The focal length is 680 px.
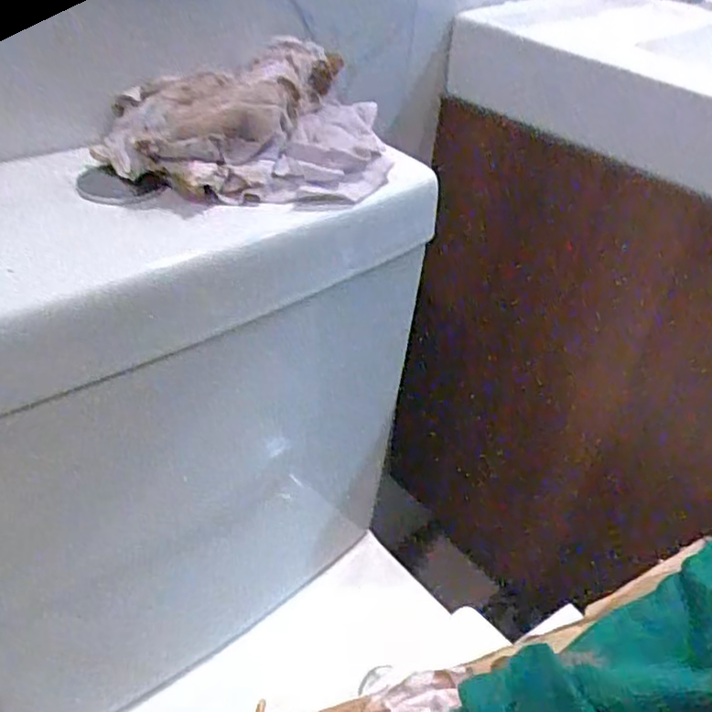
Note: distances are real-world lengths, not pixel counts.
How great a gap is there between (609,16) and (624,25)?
0.028m

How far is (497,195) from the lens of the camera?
50.2cm

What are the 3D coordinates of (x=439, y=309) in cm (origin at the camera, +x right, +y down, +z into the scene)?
(6.6, -3.7, 54.0)

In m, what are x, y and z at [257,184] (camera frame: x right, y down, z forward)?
(-0.055, -0.097, 0.382)

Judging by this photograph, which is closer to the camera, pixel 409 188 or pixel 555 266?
pixel 409 188

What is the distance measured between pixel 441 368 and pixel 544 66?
0.249m

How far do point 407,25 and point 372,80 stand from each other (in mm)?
82

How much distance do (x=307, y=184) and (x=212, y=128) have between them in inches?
2.42

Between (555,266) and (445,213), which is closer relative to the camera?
(445,213)

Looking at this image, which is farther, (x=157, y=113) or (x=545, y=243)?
(x=545, y=243)

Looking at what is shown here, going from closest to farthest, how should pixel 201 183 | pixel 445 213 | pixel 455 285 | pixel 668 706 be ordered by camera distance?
1. pixel 668 706
2. pixel 201 183
3. pixel 445 213
4. pixel 455 285

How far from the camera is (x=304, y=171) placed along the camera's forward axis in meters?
0.395

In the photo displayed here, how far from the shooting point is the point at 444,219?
47.4cm

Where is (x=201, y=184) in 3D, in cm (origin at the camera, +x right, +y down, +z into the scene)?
(-8.2, -9.2, 36.4)

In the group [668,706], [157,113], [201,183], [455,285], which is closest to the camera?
[668,706]

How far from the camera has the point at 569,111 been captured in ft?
1.652

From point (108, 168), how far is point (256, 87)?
3.77 inches

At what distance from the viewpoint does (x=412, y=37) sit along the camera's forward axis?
61.2 centimetres

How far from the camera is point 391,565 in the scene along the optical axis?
0.687 meters

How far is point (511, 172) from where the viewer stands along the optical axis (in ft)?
1.671

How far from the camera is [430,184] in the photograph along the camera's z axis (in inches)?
17.94

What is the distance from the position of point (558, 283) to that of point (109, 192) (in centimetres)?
35.5

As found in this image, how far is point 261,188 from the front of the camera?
38.4 centimetres
